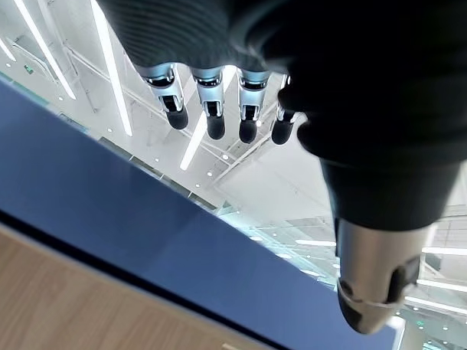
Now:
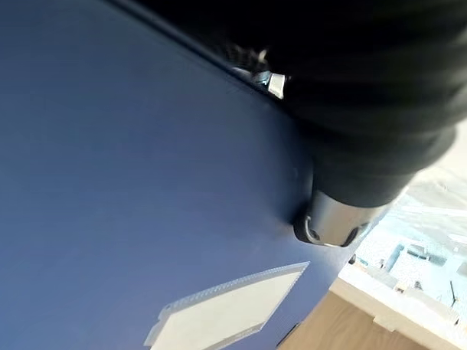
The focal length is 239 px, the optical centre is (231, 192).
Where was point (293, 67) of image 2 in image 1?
moved
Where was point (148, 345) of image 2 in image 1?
out of view
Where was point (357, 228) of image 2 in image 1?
on the gripper
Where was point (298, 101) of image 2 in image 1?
moved
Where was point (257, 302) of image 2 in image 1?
out of view
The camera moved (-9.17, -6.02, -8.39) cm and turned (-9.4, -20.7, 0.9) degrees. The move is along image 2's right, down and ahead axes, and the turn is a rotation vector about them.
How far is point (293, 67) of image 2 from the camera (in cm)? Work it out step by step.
In image 1: it moved, so can't triangulate
Depth ≈ 6.3 cm
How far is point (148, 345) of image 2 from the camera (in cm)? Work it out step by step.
In image 1: out of view, so can't triangulate
Depth ≈ 10.5 cm
